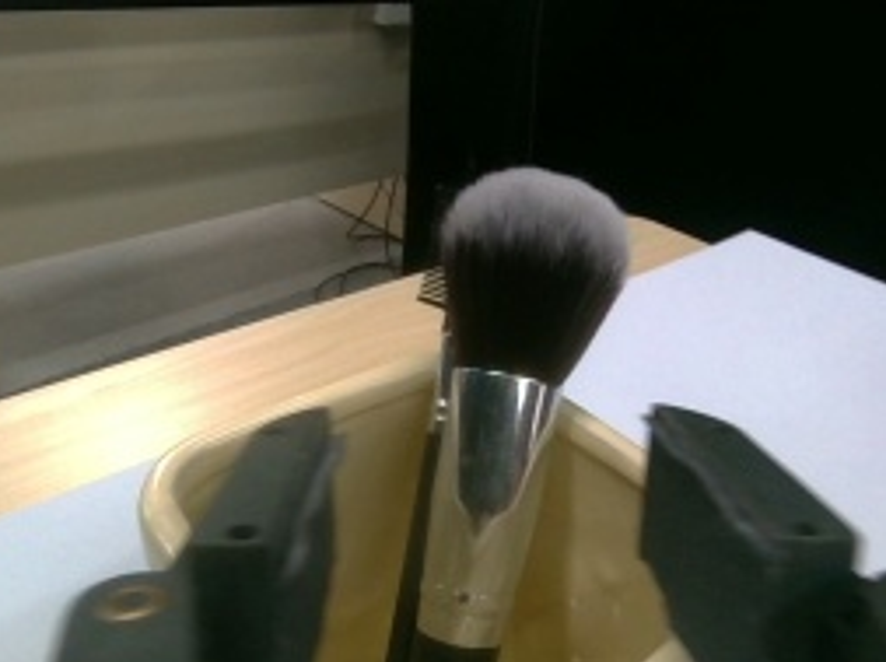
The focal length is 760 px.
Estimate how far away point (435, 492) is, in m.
0.14
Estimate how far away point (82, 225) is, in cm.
133.1
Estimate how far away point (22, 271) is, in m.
1.40
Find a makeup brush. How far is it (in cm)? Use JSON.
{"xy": [534, 225], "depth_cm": 13.1}
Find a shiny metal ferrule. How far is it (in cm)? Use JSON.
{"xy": [502, 408], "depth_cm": 13.5}
